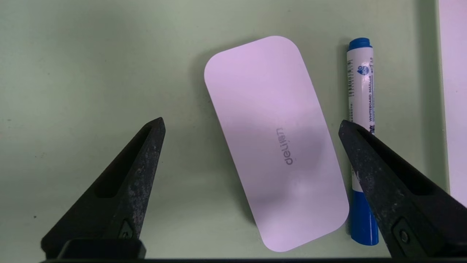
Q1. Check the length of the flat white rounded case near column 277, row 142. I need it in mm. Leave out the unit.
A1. 130

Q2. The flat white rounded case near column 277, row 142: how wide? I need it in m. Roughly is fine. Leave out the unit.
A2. 0.06

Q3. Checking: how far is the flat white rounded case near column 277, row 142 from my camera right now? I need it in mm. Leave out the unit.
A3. 137

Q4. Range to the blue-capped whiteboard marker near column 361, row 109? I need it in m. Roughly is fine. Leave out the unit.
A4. 0.16

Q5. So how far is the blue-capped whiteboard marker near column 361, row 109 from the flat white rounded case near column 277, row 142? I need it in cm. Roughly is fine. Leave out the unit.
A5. 7

